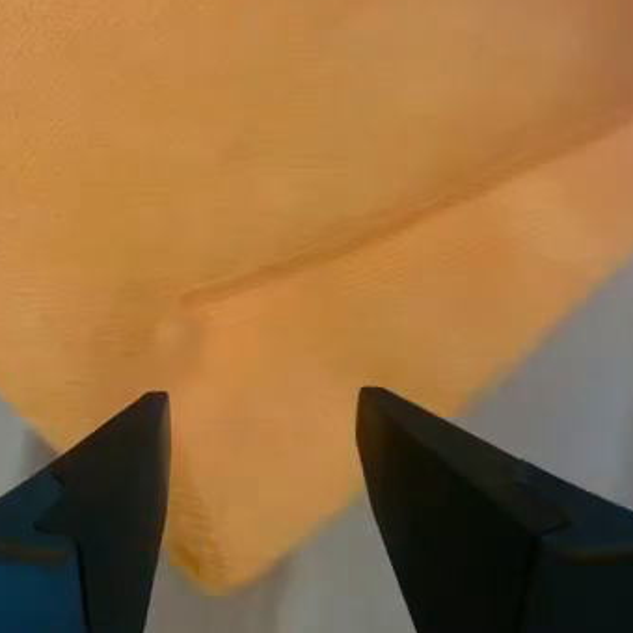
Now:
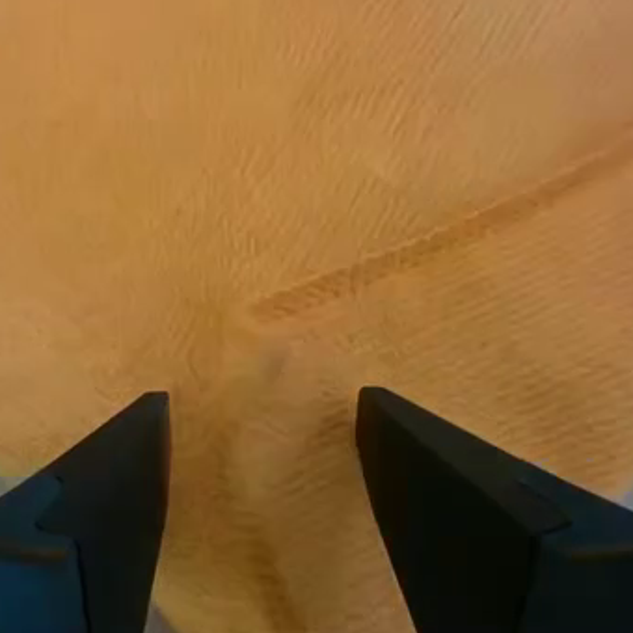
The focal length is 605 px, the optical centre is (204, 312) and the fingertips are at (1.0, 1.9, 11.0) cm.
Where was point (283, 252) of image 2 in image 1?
[205, 258]
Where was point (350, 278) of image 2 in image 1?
[250, 279]
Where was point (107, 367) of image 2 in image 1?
[79, 341]
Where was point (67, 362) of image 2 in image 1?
[52, 336]
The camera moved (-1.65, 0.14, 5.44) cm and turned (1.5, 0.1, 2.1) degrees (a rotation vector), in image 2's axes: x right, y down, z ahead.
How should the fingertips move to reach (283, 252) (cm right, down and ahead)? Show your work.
In image 1: (205, 258)
Lens distortion: small
Without the rotation = (205, 258) rotated by (-1.5, -0.1, -2.1) degrees = (202, 274)
Disparity in x = 202 − 283 = -81 px
Pixels from centre = 202 − 204 = -2 px
Depth = (focal length × move right − pixels from centre × move ahead) ÷ disparity = (605 × (-1.65) − (-2) × 5.44) ÷ (-81) = (-998.25 − (-10.88)) ÷ (-81) = -987.37 ÷ (-81) = 12.2 cm
Right of the camera = (x − centre x) × depth ÷ focal length = (283 − 204) × 12.2 ÷ 605 = 1.6 cm
Down from the camera = (y − centre y) × depth ÷ focal length = (252 − 312) × 12.2 ÷ 605 = -1.2 cm
Offset = (right, down, depth) − fingertips = (1.6, -1.2, 12.2) − (1.0, 1.9, 11.0) = (0.6, -3.1, 1.2) cm
Between the fingers? no
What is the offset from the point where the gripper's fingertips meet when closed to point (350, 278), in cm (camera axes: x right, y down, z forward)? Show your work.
In image 1: (250, 279)
Lens distortion: small
Without the rotation = (250, 279) rotated by (-1.5, -0.1, -2.1) degrees = (248, 293)
Disparity in x = 248 − 350 = -102 px
Pixels from centre = 248 − 204 = 44 px
Depth = (focal length × move right − pixels from centre × move ahead) ÷ disparity = (605 × (-1.65) − 44 × 5.44) ÷ (-102) = (-998.25 − 239.36) ÷ (-102) = -1237.61 ÷ (-102) = 12.1 cm
Right of the camera = (x − centre x) × depth ÷ focal length = (350 − 204) × 12.1 ÷ 605 = 2.9 cm
Down from the camera = (y − centre y) × depth ÷ focal length = (278 − 312) × 12.1 ÷ 605 = -0.7 cm
Offset = (right, down, depth) − fingertips = (2.9, -0.7, 12.1) − (1.0, 1.9, 11.0) = (1.9, -2.6, 1.1) cm
Between the fingers? no
